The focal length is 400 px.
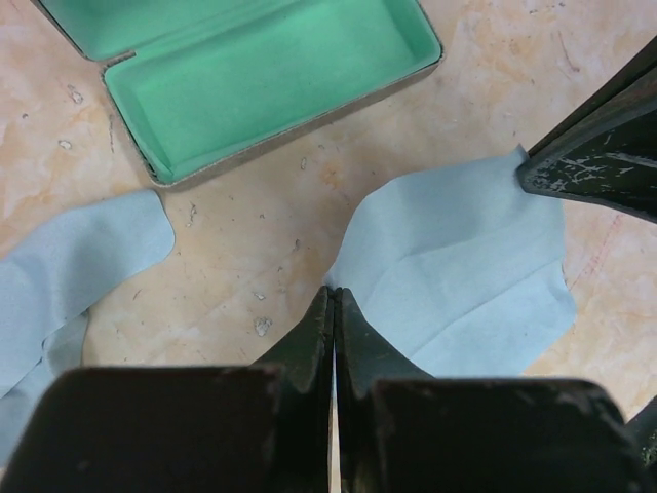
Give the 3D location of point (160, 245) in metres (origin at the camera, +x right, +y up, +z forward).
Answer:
(-0.084, 0.001, 0.194)

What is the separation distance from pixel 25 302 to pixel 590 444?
20.3 centimetres

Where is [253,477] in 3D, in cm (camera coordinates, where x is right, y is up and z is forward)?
(-0.6, -1.7, 3.0)

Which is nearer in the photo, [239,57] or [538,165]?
[538,165]

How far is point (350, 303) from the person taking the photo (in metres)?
0.129

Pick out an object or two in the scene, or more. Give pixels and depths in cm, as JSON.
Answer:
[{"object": "open case", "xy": [276, 83], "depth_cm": 20.7}]

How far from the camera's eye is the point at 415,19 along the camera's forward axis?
209 millimetres

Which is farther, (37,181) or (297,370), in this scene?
(37,181)

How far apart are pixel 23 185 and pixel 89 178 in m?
0.030

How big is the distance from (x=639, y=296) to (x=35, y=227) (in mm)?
323

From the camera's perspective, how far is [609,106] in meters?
0.109

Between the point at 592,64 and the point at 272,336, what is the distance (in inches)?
9.61

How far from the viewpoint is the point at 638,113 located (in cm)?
10.0

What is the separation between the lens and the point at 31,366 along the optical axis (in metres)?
0.177

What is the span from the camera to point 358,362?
8.2cm

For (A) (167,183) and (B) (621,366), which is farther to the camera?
(B) (621,366)

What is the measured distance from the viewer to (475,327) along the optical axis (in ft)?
0.655

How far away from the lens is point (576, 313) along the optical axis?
0.222 m
